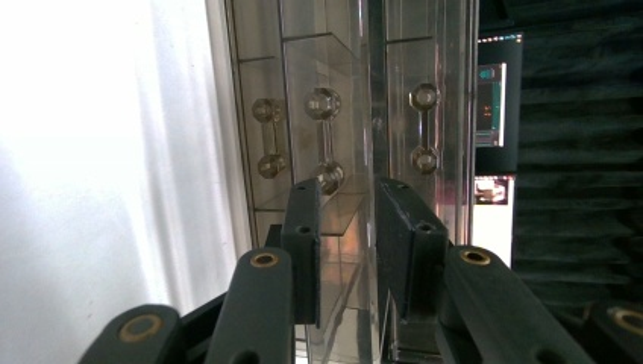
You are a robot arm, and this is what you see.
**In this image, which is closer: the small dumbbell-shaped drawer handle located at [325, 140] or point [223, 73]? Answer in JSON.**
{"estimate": "small dumbbell-shaped drawer handle located at [325, 140]"}

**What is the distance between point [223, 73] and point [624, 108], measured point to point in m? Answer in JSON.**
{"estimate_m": 1.799}

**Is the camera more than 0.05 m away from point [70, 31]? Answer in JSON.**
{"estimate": true}

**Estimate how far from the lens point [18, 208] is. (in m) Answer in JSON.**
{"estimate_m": 0.072}

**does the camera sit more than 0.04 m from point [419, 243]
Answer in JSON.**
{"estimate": true}

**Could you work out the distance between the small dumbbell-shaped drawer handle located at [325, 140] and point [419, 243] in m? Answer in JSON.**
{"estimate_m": 0.065}

